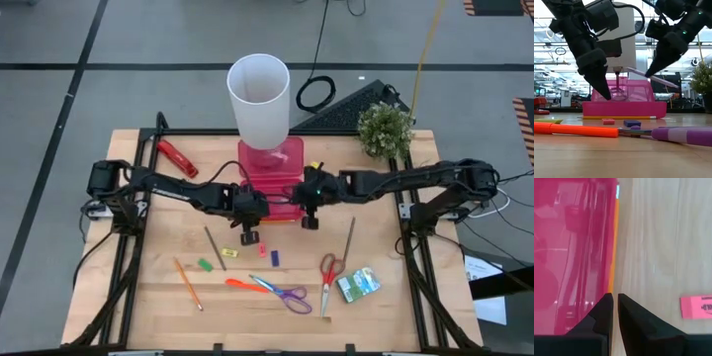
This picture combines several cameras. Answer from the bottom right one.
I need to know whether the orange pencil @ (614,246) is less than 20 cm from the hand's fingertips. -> Yes
